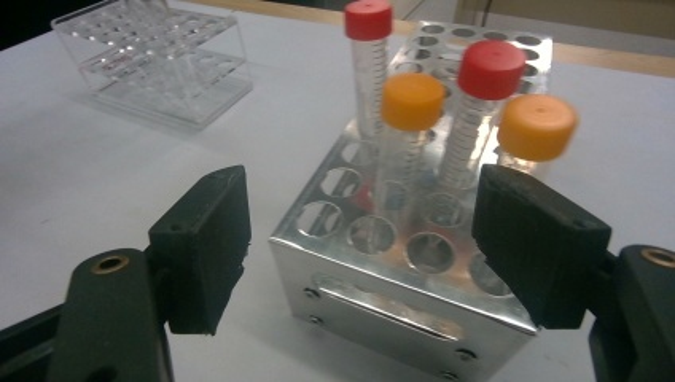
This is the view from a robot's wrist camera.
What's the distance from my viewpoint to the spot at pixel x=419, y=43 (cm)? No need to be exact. 26 centimeters
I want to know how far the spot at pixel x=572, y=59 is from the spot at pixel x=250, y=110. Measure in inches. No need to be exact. 15 inches
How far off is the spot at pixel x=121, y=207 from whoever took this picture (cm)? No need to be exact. 25 centimeters
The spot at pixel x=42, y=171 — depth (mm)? 286 millimeters
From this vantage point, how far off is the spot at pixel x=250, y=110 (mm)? 338 millimeters
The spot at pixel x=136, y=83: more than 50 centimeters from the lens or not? no
